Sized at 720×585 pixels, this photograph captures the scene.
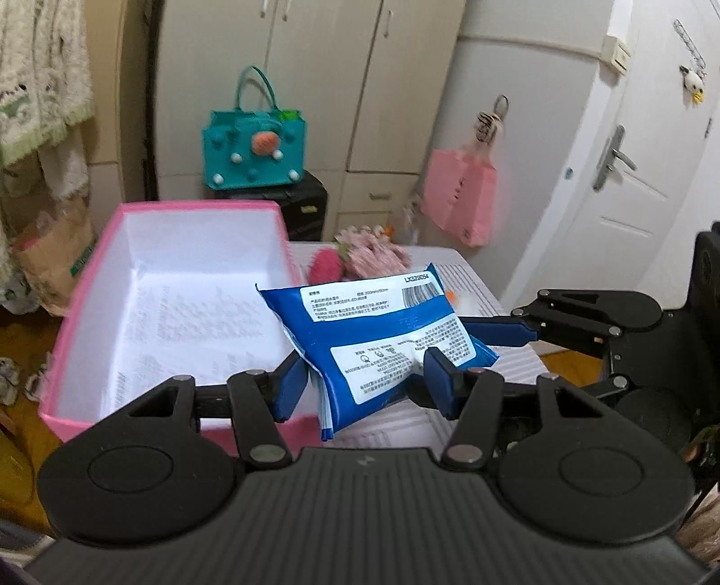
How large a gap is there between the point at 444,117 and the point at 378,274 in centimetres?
108.5

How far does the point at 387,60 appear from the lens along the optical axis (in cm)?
100.9

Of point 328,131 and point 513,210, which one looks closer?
point 513,210

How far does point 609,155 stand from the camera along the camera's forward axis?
740mm

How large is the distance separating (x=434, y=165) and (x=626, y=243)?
2.760 ft

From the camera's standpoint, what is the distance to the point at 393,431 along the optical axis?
1.010ft

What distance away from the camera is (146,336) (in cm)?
31.8

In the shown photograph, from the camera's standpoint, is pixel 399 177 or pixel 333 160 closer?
pixel 333 160

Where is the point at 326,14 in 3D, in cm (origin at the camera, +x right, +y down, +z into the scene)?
(-11.9, -83.7, 82.2)

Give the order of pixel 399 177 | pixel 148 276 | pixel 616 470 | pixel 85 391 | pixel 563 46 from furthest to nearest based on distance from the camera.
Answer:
pixel 399 177 → pixel 563 46 → pixel 148 276 → pixel 85 391 → pixel 616 470

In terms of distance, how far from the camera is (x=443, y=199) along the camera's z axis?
1138 mm

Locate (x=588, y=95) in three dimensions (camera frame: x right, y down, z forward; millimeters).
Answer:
(581, -469, 624)

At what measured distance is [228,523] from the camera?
0.038 m

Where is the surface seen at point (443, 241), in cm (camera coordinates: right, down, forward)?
(30.7, -13.7, 125.3)

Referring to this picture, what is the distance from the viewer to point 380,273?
0.414 m

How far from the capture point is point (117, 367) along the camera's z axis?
0.890ft

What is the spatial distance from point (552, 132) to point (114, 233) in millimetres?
996

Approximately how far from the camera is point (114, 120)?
820 millimetres

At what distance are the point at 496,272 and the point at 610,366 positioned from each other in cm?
95.9

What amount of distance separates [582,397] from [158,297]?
0.432 meters

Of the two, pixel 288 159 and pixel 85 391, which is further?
pixel 288 159

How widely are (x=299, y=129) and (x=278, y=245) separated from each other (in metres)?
0.654

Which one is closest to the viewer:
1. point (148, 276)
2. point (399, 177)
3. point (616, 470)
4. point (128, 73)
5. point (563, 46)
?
point (616, 470)
